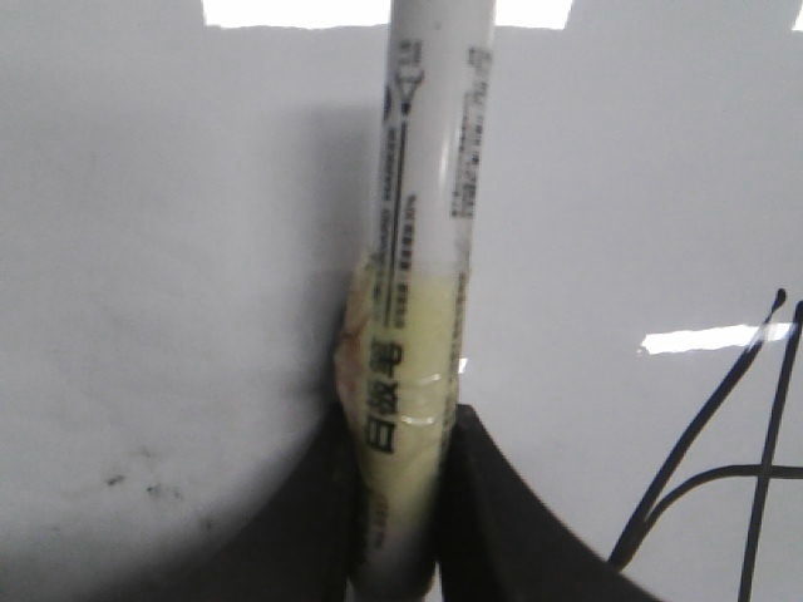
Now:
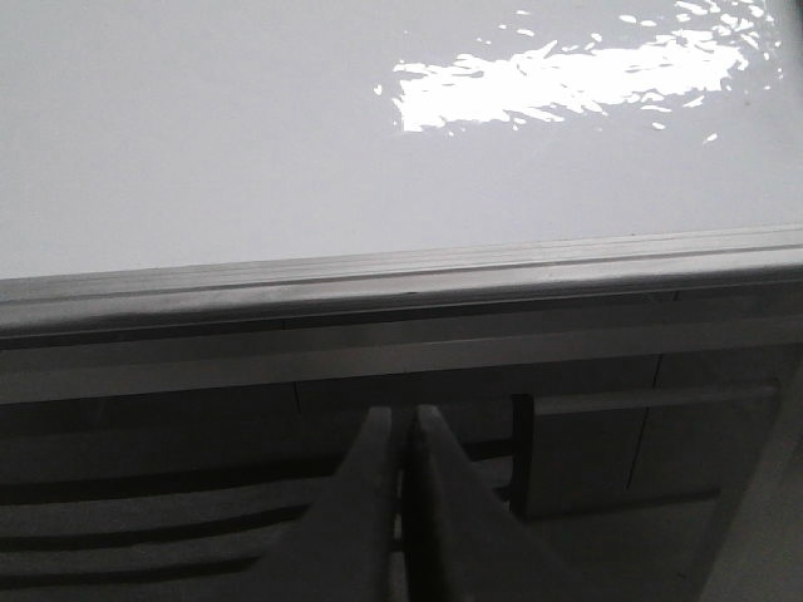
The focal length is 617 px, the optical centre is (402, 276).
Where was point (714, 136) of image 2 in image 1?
out of view
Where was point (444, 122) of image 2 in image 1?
out of view
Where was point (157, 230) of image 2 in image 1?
out of view
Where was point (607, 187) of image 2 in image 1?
out of view
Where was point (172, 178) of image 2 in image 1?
out of view
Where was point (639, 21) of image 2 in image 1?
out of view
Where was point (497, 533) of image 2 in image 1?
on the gripper
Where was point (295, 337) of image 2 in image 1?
out of view
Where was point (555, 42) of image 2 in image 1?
out of view
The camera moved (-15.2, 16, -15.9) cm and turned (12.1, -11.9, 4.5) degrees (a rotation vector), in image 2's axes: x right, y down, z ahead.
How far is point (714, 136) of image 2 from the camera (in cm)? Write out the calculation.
Match in image 1: out of view, so can't triangulate
Estimated depth ≈ 25.6 cm
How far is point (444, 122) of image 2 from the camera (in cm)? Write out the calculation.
Match in image 1: out of view, so can't triangulate
Estimated depth ≈ 25.5 cm
